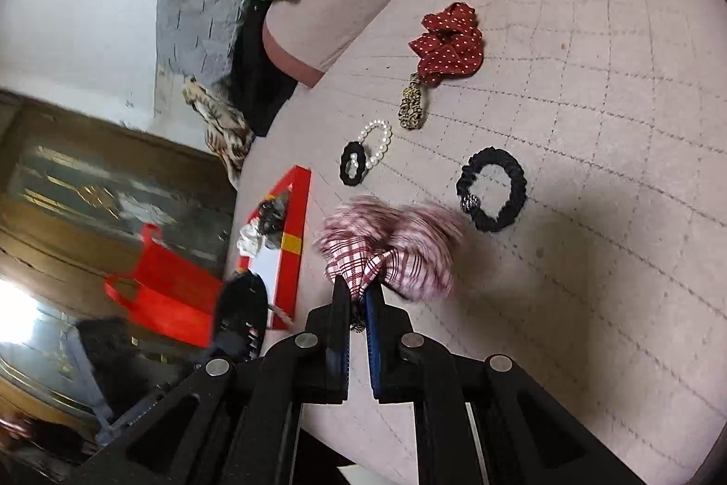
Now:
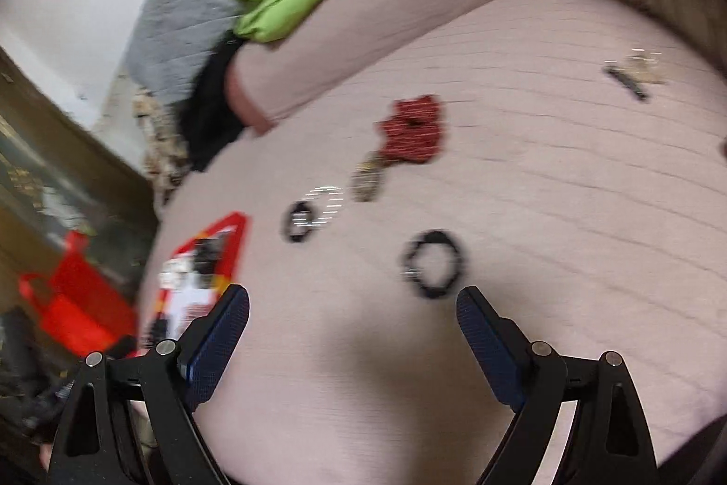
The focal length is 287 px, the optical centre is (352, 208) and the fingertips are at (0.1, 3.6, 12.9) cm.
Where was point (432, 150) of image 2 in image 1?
[472, 60]
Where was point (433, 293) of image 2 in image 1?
[501, 224]
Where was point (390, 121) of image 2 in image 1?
[424, 37]
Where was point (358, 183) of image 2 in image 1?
[404, 111]
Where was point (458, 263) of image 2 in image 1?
[523, 185]
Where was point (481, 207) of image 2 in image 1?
[536, 115]
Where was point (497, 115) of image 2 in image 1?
[534, 10]
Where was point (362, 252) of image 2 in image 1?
[419, 185]
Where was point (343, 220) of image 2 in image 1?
[396, 154]
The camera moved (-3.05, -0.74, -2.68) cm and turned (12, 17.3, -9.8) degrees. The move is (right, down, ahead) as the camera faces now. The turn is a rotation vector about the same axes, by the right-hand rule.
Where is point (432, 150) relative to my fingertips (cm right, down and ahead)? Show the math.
In image 1: (472, 60)
Lens distortion: too large to triangulate
Estimated depth ≈ 28.4 cm
Right of the camera ≈ 8.2 cm
Down from the camera ≈ -6.0 cm
Offset = (right, down, depth) − fingertips = (8.2, -6.0, 28.4) − (0.1, 3.6, 12.9) = (8.1, -9.6, 15.5) cm
Is that point where the fingertips would close? no
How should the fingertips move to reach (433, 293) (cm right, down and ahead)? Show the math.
In image 1: (501, 224)
Lens distortion: too large to triangulate
Estimated depth ≈ 20.9 cm
Right of the camera ≈ 6.3 cm
Down from the camera ≈ 6.6 cm
Offset = (right, down, depth) − fingertips = (6.3, 6.6, 20.9) − (0.1, 3.6, 12.9) = (6.2, 3.0, 8.0) cm
Is that point where the fingertips would close? no
